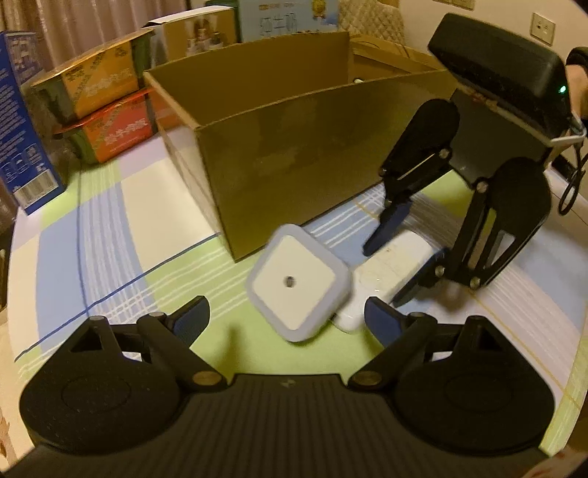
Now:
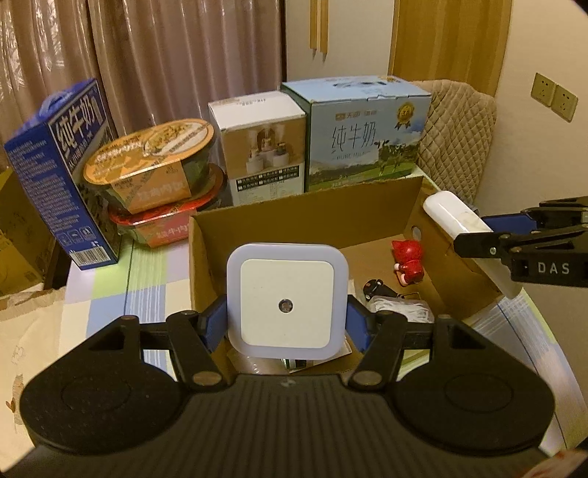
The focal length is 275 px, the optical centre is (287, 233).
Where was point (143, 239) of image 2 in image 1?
[91, 150]
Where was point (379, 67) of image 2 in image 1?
out of view
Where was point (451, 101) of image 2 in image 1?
[358, 10]
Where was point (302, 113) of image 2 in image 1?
[231, 7]
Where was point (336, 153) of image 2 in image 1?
hidden
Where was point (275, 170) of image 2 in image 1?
hidden
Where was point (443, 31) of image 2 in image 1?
out of view
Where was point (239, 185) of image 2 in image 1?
hidden
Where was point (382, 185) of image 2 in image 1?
[315, 36]
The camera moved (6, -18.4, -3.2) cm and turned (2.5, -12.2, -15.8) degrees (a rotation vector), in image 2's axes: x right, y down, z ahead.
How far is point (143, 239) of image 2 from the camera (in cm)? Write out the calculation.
Match in image 1: (91, 150)
Lens distortion: too large to triangulate
Depth by eye ≈ 40.4 cm
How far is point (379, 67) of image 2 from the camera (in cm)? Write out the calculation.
Match in image 1: out of view, so can't triangulate
Depth by eye ≈ 56.1 cm
